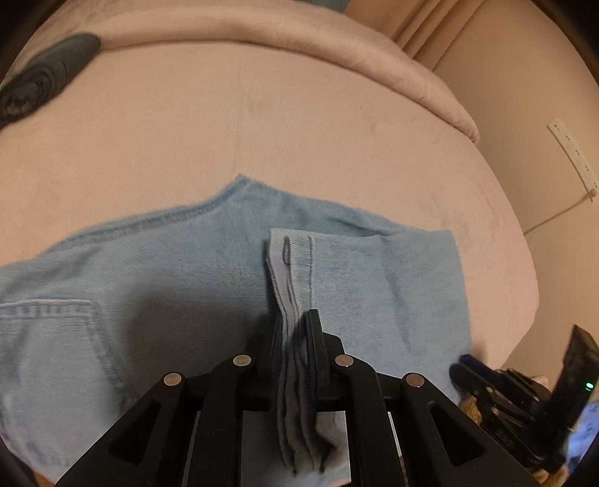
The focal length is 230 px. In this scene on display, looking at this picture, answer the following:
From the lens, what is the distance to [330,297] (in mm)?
140

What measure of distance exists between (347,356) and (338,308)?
6.1cm

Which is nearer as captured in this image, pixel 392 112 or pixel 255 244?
pixel 255 244

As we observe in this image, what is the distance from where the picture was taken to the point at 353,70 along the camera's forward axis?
16.19 inches

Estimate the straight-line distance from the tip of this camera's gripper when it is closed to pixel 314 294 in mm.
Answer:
16

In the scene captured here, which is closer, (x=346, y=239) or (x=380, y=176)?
(x=346, y=239)

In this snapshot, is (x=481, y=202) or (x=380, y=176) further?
(x=481, y=202)

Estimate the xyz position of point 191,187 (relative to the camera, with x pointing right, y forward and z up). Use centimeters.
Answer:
(-8.0, 15.2, 5.0)

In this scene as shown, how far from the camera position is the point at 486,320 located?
22.5cm

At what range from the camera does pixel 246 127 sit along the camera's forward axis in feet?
0.65

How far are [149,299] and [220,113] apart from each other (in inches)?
7.57

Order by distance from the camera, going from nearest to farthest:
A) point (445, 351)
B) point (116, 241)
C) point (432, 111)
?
1. point (116, 241)
2. point (445, 351)
3. point (432, 111)

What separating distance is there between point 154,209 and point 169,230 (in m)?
0.03

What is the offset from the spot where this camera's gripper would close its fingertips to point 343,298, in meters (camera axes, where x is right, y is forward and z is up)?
(0.029, 0.014, 0.007)

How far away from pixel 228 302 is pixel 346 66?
0.57m

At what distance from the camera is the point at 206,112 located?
190mm

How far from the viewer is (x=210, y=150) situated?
0.17 meters

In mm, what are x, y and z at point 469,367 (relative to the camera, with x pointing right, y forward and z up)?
(159, 152, -105)

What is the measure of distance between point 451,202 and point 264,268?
1.031 ft

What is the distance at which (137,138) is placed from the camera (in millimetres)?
150

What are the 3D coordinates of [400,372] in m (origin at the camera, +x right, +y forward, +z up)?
(0.074, 0.141, -0.086)

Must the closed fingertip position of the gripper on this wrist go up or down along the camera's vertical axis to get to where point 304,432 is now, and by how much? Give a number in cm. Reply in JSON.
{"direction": "down", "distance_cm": 6.7}

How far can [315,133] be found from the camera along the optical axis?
0.760 ft

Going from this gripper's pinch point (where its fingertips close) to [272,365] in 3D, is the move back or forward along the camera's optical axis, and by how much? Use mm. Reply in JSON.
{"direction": "back", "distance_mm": 54}

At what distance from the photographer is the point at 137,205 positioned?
0.13 meters

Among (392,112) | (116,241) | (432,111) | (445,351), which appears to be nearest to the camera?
(116,241)

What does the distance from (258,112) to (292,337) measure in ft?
0.75
